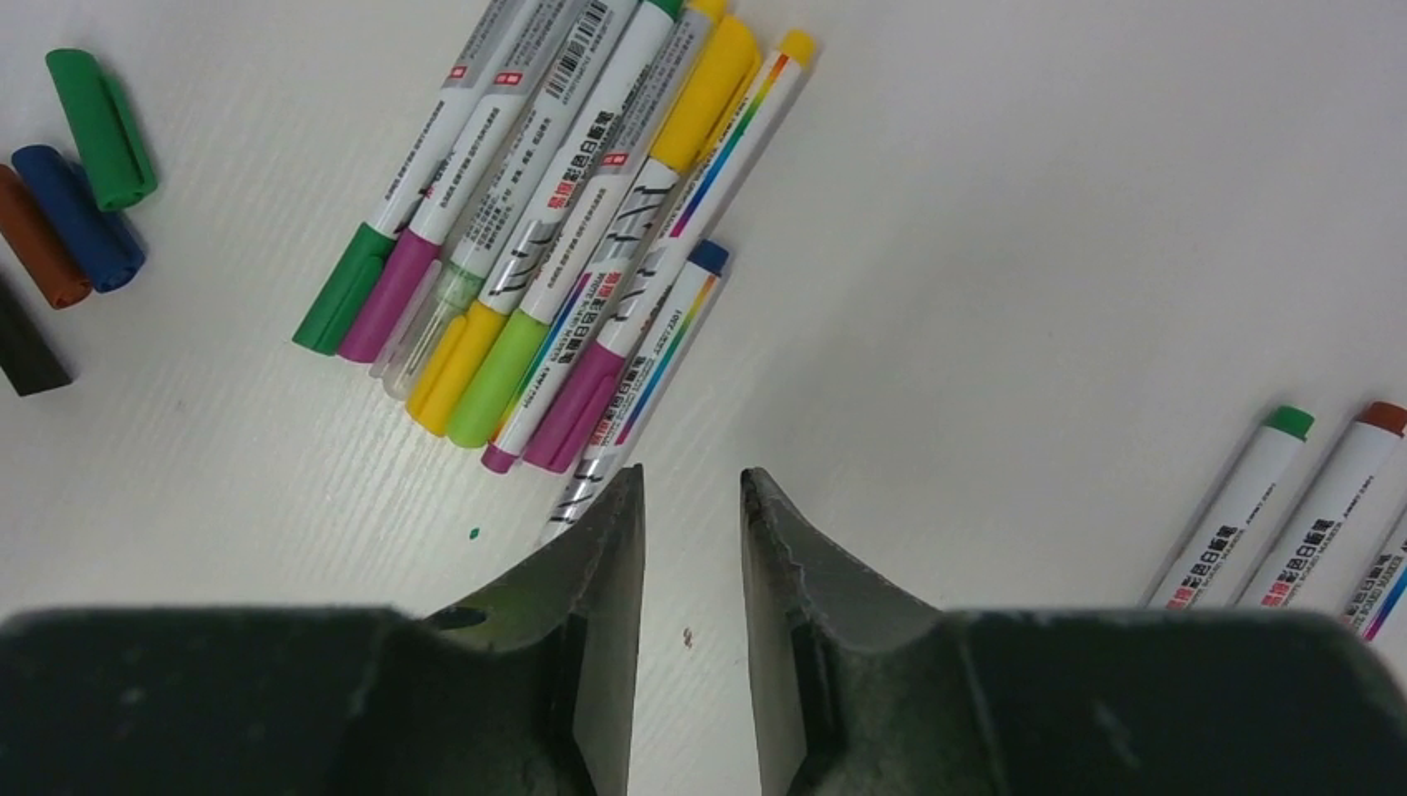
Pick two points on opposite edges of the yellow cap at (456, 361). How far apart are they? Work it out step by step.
Physical size ≈ 3.9 cm
Edges: (421, 425), (486, 308)
Size in the image = √((486 - 421)² + (425 - 308)²) = 134 px
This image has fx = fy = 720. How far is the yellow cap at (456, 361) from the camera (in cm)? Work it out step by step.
Distance = focal length · physical size / size in the image = 720 · 3.9 / 134 = 21.0 cm
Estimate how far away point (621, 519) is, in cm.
11.1
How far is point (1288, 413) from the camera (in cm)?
20.3
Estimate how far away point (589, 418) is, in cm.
20.5
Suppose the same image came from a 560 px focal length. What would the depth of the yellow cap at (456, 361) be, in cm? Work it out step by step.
Distance = focal length · physical size / size in the image = 560 · 3.9 / 134 = 16.3 cm
